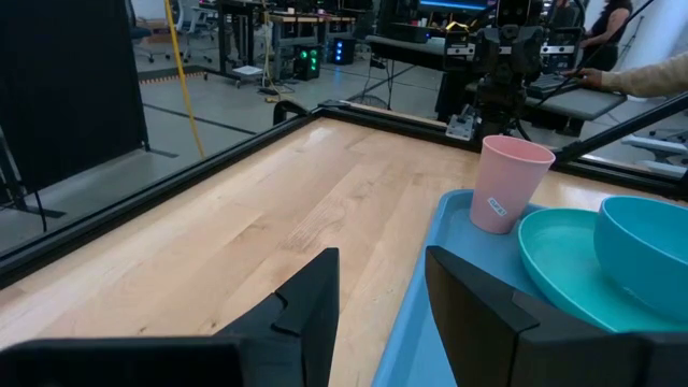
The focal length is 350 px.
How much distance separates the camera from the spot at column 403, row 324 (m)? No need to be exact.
approximately 0.27 m
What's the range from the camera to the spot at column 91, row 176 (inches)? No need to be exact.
approximately 82 in
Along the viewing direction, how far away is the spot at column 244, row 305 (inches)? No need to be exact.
approximately 11 in
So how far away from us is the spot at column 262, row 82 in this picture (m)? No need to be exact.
approximately 3.94 m
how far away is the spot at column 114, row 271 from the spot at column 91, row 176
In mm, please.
approximately 2219 mm
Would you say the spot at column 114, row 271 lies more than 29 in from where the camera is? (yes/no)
no
